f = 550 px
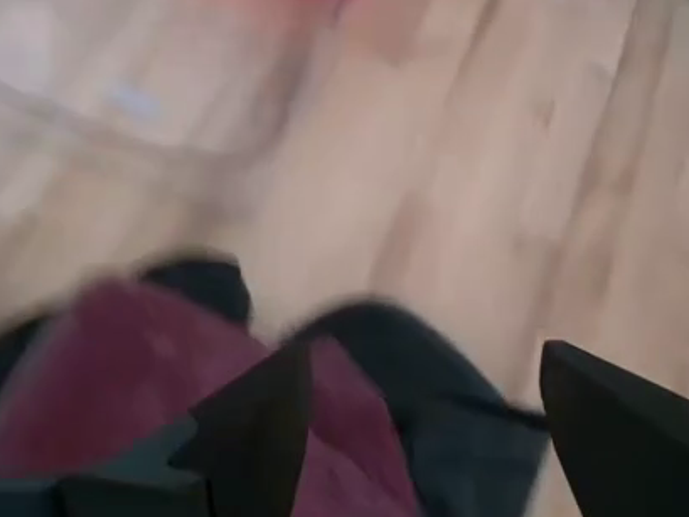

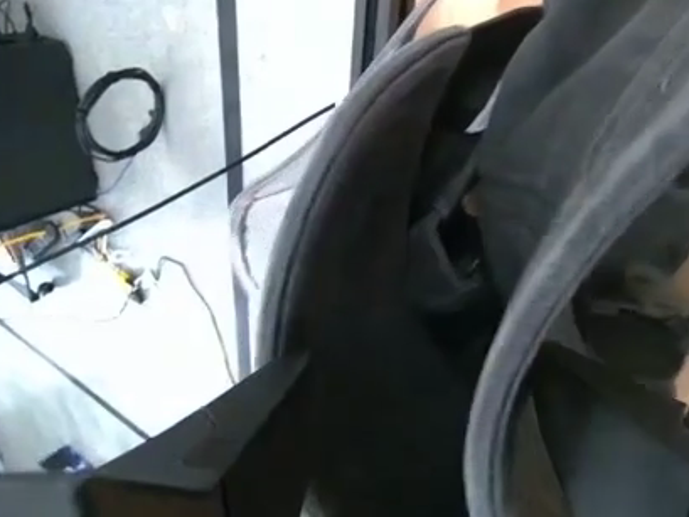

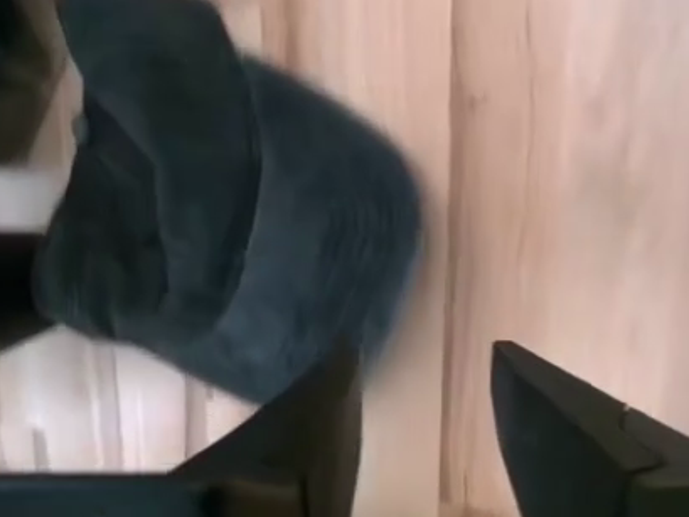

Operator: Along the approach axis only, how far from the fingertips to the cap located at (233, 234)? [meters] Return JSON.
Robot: {"value_m": 0.130}
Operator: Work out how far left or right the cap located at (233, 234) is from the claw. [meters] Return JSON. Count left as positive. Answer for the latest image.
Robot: {"left_m": 0.074}
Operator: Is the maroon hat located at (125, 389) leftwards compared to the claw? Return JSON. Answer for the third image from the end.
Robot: {"value": true}
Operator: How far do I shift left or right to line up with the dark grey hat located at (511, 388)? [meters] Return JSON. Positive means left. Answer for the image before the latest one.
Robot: {"left_m": -0.010}
